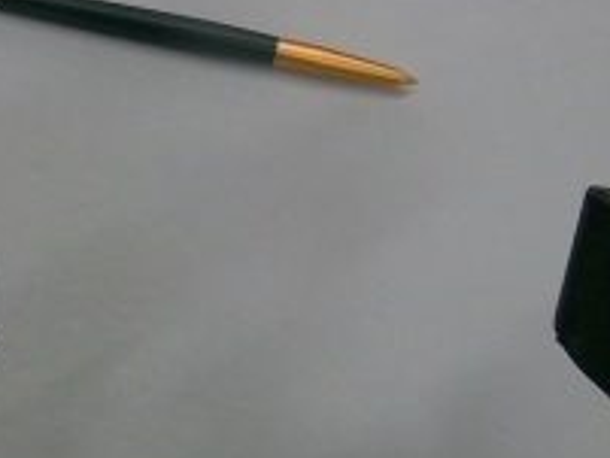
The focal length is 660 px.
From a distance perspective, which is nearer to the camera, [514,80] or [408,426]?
[408,426]

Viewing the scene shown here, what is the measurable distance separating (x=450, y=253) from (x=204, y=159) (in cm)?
6.9

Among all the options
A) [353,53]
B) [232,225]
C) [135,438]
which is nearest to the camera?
[135,438]

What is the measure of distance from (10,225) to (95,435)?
5.5cm

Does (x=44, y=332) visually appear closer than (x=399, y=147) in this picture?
Yes

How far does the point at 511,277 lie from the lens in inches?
7.07

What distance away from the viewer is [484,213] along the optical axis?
184 millimetres

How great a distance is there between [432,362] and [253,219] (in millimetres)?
58

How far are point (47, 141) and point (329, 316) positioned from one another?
0.08m

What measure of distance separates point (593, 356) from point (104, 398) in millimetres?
105

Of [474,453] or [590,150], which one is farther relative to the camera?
[590,150]

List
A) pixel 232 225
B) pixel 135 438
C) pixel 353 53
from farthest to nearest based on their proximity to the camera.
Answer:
pixel 353 53 > pixel 232 225 > pixel 135 438

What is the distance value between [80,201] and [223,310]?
45mm

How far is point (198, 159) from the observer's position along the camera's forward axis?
0.17 meters

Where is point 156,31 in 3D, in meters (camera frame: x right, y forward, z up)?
(-0.040, 0.175, 0.052)

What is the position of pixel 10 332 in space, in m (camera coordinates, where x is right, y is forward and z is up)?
(-0.070, 0.148, -0.024)

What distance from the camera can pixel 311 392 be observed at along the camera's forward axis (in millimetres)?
159

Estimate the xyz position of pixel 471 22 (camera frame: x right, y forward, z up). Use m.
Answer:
(0.048, 0.201, 0.059)

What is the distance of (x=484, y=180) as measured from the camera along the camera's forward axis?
0.19 meters

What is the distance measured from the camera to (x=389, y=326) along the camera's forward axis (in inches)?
6.64

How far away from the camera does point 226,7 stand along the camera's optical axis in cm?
18.6

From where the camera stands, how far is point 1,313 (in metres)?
0.15

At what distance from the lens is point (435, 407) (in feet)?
0.54
